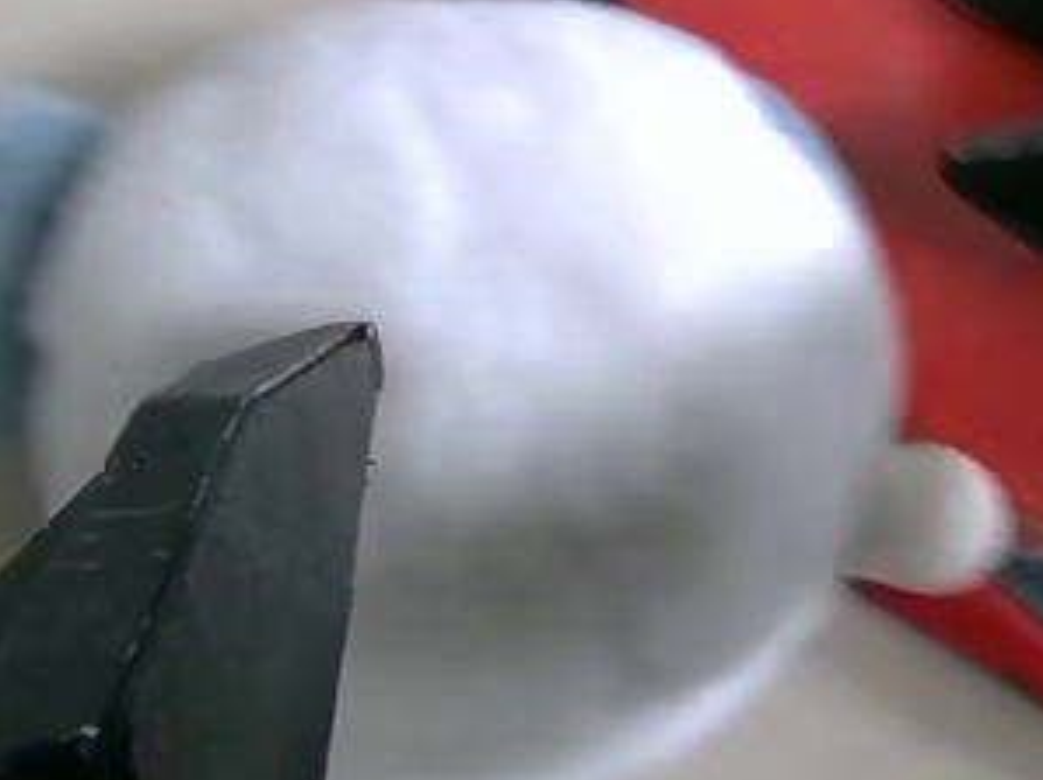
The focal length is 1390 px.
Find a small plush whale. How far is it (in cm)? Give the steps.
Position in the image: (607, 260)
Opposite edges: (245, 46), (597, 773)
Apparent size = sqrt((597 - 245)^2 + (773 - 46)^2) = 808 px
Physical size ≈ 7.0 cm
Depth = focal length * physical size / apparent size = 1390 * 7.0 / 808 = 12.0 cm
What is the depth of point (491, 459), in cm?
11.2
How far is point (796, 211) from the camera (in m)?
0.129
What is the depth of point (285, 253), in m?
0.109
